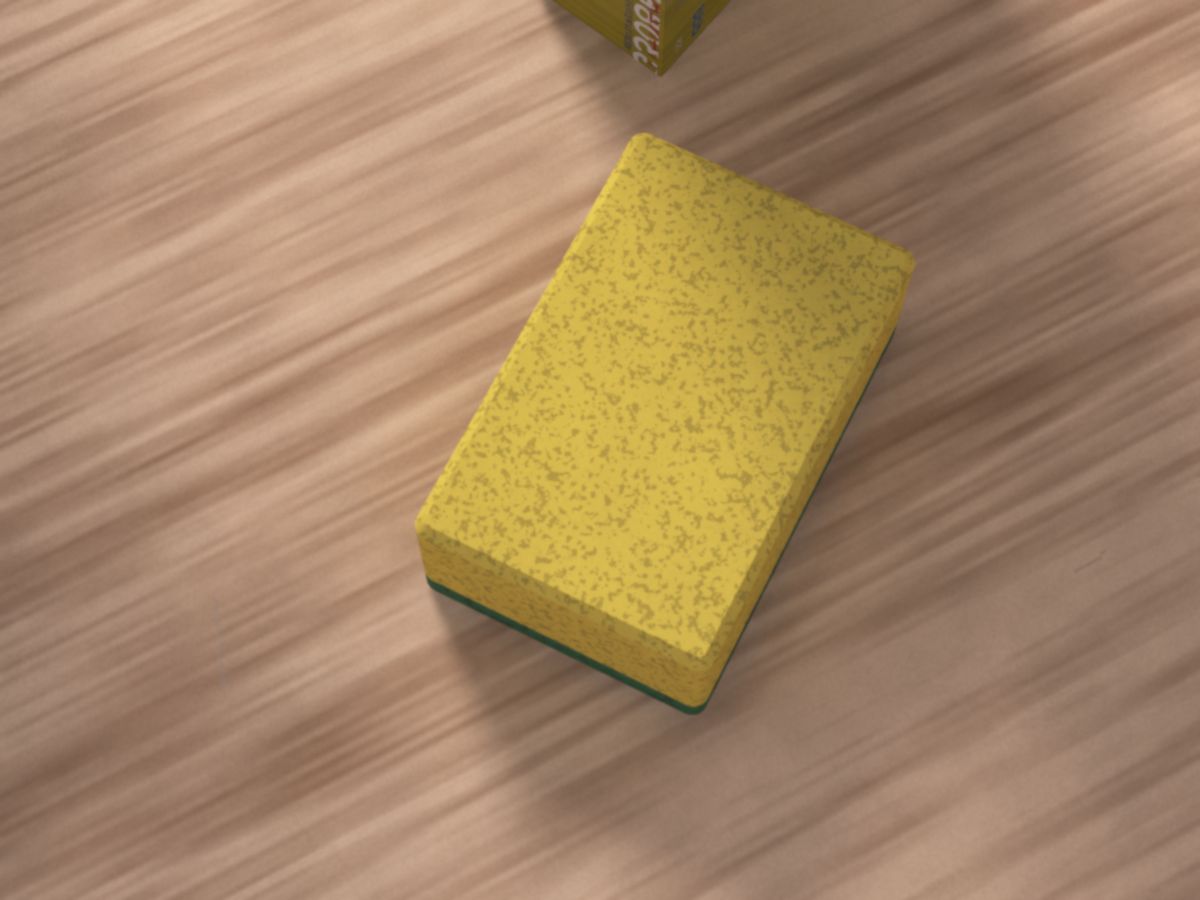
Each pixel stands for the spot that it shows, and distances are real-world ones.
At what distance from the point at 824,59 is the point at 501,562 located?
0.495 ft

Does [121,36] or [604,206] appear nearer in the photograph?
[604,206]

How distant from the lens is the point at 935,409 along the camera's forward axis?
49.7cm

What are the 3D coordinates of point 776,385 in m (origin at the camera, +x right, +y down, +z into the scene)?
(0.034, -0.013, 0.460)

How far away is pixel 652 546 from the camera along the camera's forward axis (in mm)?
448

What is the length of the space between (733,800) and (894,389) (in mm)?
95

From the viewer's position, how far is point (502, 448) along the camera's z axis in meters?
0.46

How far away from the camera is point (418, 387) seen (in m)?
0.50

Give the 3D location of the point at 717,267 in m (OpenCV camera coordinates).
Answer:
(0.023, -0.036, 0.469)

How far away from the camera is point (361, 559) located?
1.592 feet

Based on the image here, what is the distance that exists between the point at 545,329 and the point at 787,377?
1.90 inches

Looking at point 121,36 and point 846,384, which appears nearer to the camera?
point 846,384

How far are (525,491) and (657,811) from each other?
2.75 inches

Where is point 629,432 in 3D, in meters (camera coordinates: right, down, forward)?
(0.006, -0.003, 0.456)

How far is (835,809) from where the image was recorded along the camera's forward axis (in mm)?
467

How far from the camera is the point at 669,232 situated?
0.47 m

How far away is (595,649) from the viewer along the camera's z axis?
0.46 m

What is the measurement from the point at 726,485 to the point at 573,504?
2.9 centimetres

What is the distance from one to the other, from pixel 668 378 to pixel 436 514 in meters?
0.05

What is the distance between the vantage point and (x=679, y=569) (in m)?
0.45
